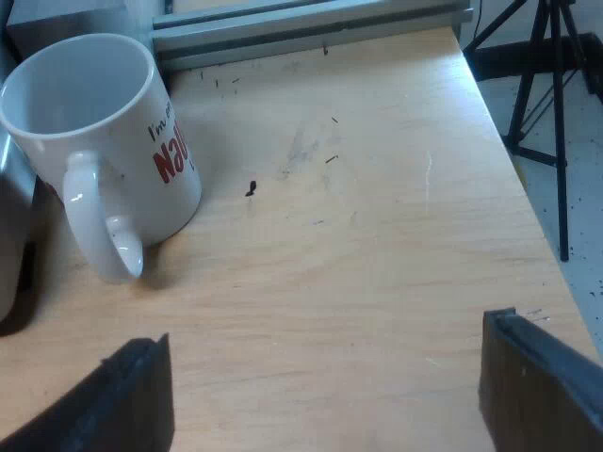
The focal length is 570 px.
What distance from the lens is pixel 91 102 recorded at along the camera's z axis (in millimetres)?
332

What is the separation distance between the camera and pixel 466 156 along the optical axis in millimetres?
356

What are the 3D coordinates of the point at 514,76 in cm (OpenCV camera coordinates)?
(50.7, -39.7, 143.8)

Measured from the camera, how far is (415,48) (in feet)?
1.39

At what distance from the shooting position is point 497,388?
0.10 meters

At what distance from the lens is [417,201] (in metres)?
0.34

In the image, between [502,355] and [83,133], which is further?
[83,133]

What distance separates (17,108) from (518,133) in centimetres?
115.8

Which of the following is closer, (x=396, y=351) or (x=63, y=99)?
(x=396, y=351)

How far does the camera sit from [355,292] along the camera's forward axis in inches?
12.10

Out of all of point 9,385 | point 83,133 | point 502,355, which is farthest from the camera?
point 9,385

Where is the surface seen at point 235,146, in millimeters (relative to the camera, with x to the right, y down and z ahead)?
(-50, -60, 384)

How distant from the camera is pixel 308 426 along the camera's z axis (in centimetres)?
26.8

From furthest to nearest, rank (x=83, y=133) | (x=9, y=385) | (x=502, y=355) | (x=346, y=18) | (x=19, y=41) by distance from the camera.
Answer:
(x=346, y=18) > (x=19, y=41) > (x=9, y=385) > (x=83, y=133) > (x=502, y=355)

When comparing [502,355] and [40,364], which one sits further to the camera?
[40,364]

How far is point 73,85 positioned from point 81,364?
0.15 meters

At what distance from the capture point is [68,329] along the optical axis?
0.31 metres

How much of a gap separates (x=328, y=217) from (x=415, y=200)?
5.3 centimetres

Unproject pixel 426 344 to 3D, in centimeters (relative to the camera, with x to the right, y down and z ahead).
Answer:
(5.7, 5.3, 28.5)

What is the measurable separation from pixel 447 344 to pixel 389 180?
0.367 feet

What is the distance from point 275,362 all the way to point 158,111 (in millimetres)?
139

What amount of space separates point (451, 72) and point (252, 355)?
0.801 feet

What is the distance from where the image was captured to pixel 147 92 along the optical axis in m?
0.28
